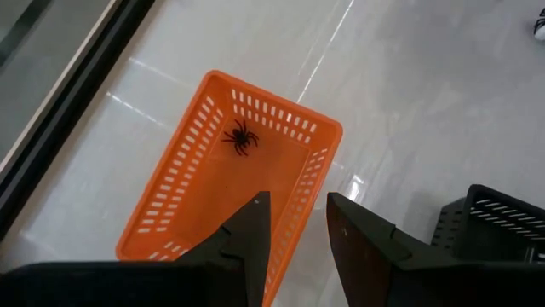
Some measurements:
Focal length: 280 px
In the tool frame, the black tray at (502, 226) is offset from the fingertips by 7 inches to the right, 3 inches down and 4 inches forward.
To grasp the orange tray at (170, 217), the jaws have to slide left.
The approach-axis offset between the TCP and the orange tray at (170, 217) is 4 inches.
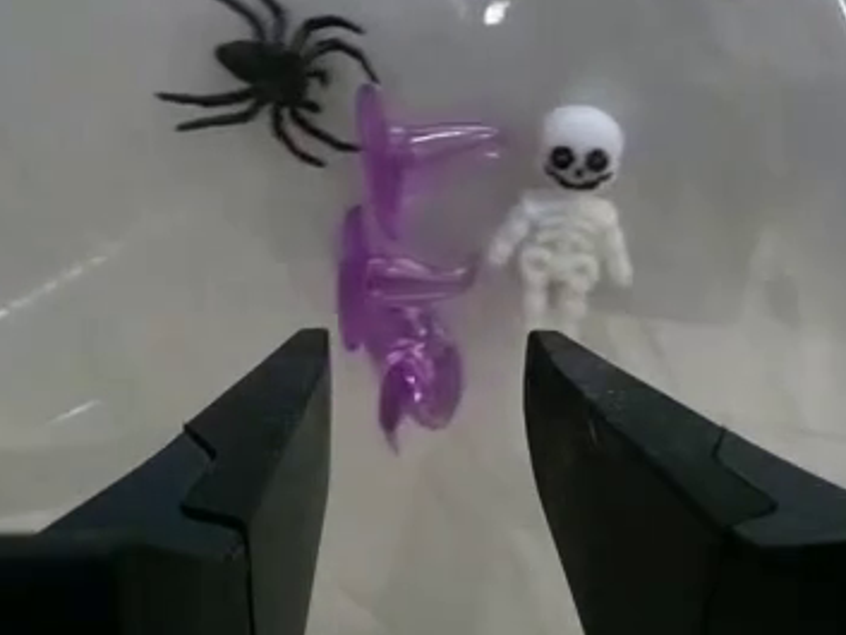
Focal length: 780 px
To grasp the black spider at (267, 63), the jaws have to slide left.
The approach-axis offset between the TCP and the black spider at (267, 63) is 1 inch.
